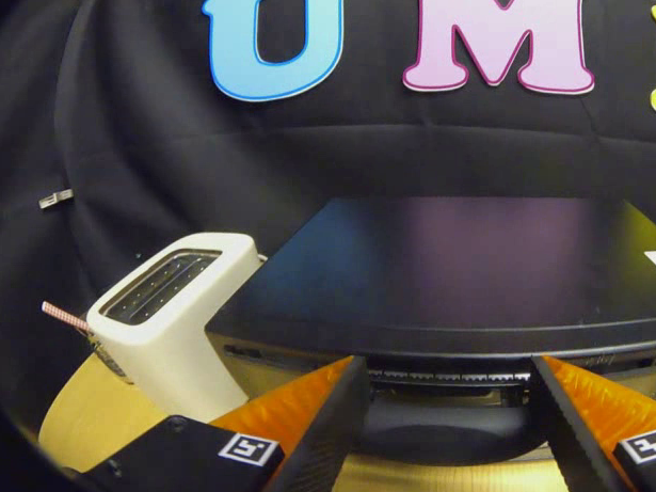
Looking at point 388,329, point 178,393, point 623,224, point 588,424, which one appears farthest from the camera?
point 178,393

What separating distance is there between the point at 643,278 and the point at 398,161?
51.6cm

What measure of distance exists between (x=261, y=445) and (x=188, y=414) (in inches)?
10.95

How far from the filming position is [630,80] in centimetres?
41.6

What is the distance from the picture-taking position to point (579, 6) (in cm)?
38.1

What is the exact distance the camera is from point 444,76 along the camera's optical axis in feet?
1.733

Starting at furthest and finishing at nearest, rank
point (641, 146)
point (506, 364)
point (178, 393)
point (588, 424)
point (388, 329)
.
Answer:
point (641, 146) > point (178, 393) > point (388, 329) > point (506, 364) > point (588, 424)

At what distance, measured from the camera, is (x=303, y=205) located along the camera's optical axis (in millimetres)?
697

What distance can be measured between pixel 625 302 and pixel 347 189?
56.5 cm

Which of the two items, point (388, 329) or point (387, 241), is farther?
point (387, 241)

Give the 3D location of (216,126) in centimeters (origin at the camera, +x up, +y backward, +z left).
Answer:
(26.5, -65.9, 24.8)

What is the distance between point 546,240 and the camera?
0.218m

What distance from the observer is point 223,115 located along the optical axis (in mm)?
648

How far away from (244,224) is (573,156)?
692 millimetres

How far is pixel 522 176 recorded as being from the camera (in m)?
0.571

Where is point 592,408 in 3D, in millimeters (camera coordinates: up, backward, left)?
(-64, -77, -77)

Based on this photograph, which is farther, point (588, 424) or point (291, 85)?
point (291, 85)

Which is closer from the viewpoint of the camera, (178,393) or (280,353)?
(280,353)

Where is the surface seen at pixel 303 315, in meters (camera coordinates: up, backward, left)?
(-0.043, -0.191, 0.015)

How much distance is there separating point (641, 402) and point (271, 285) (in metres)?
0.208

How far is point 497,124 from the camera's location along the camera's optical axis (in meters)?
0.540

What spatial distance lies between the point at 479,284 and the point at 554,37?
2.000 feet

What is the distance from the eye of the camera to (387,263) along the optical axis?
22.9cm
